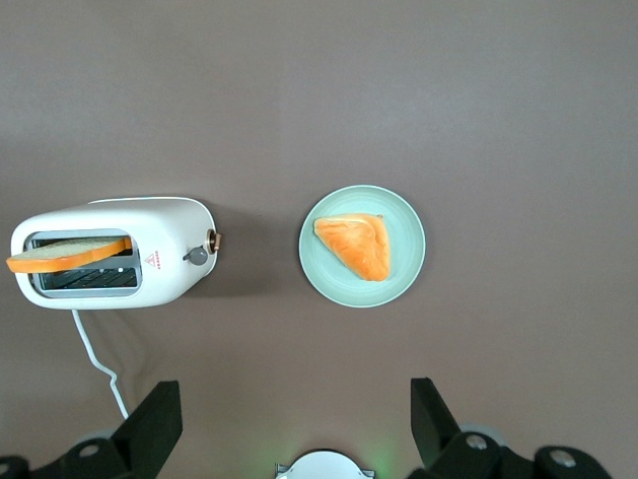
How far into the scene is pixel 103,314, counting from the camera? 0.680 m or so.
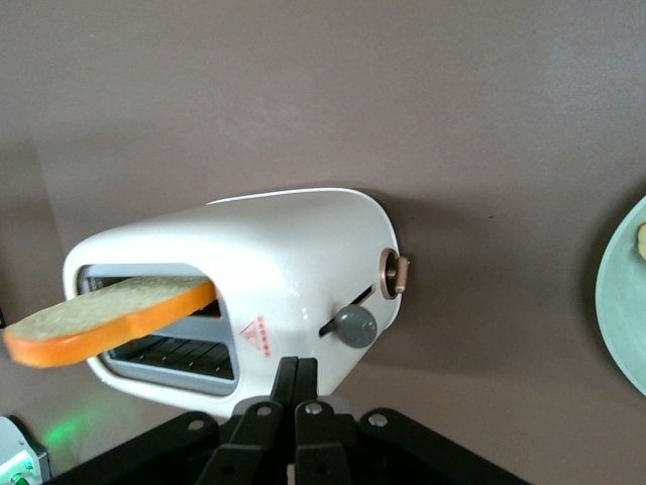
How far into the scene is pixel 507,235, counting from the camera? 0.289 m or so.
